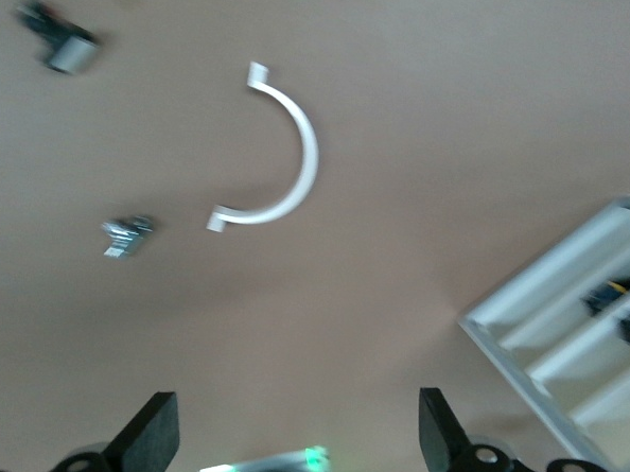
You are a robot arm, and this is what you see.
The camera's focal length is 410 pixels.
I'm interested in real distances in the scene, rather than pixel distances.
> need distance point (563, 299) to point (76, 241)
0.590 meters
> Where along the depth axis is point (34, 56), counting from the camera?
0.435 meters
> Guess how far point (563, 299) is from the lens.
0.483 meters
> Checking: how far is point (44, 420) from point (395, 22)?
0.685 meters
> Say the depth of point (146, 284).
0.523 meters
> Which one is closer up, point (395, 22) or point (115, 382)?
point (395, 22)
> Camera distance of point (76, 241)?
0.498 meters
